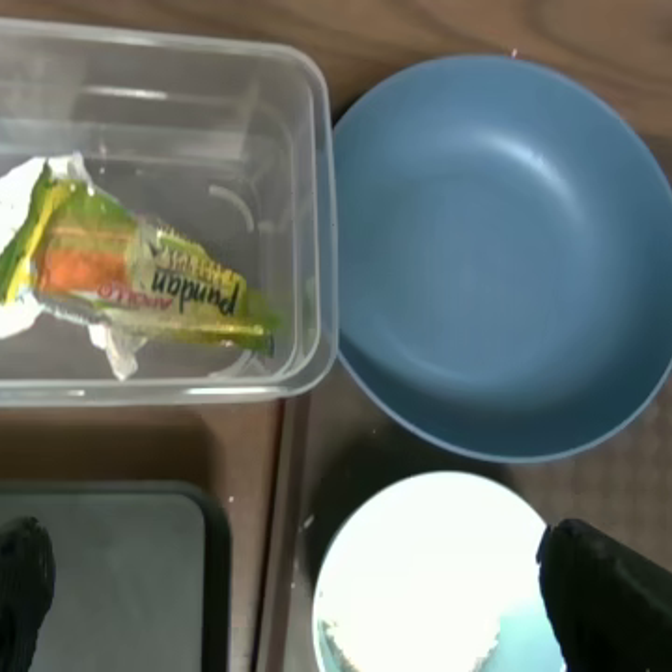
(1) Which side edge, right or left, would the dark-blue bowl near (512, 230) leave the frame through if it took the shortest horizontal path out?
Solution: right
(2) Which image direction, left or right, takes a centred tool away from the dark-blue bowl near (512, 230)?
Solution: left
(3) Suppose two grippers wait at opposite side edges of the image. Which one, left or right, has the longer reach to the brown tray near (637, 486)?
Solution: left
